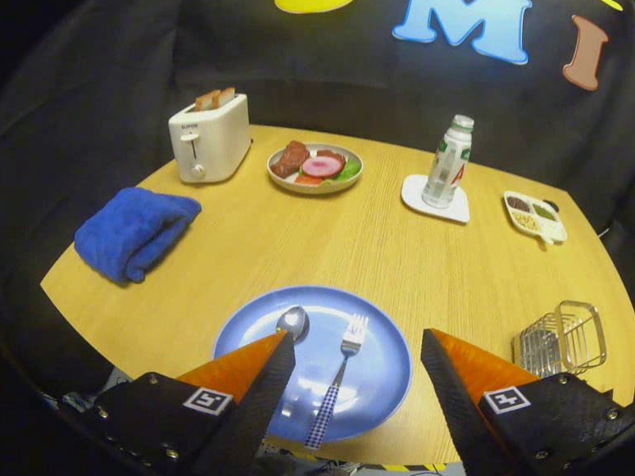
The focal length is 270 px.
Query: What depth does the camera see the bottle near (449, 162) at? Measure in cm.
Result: 40.3 cm
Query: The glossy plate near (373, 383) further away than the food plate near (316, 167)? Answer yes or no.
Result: no
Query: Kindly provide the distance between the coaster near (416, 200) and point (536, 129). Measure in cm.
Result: 46.1 cm
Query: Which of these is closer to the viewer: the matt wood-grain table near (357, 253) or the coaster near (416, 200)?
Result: the matt wood-grain table
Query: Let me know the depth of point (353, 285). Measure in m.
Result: 0.346 m
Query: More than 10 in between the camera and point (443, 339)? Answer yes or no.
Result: no
